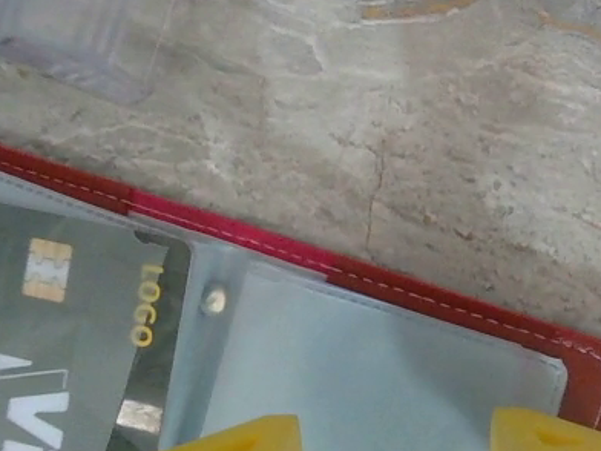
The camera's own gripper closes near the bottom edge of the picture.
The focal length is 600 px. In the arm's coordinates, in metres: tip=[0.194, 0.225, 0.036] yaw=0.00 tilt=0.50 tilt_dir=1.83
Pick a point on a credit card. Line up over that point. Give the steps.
Credit card: at (39, 336)
Going straight down, the gripper lands at: (412, 400)
Offset right in the picture ≈ -0.069 m
Offset up in the picture ≈ 0.015 m
Picture right, in the arm's axes = (cos(yaw), sin(yaw)) = (cos(0.00), sin(0.00)) = (1.000, 0.000)
Picture up, in the arm's axes = (-sin(yaw), cos(yaw)) = (0.000, 1.000)
Move = offset right * picture right + offset up * picture up = -0.069 * (1.000, 0.000) + 0.015 * (0.000, 1.000) = (-0.069, 0.015) m
Goal = tip + move = (0.194, 0.225) + (-0.069, 0.015) = (0.125, 0.240) m
Distance to move = sqrt((-0.069)^2 + 0.015^2) = 0.071 m
Lined up before moving (within 0.02 m)? 0.071 >= 0.02, so no
